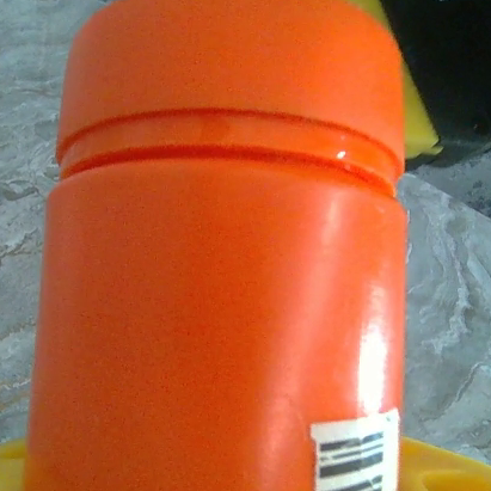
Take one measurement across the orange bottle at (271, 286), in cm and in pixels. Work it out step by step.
Physical size ≈ 4.8 cm
Edge pixels: (43, 265), (405, 299)
Size in the image = √((405 − 43)² + (299 − 265)²) = 364 px
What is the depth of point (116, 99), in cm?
5.5
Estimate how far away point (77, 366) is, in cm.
5.4
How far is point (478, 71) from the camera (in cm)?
12.6
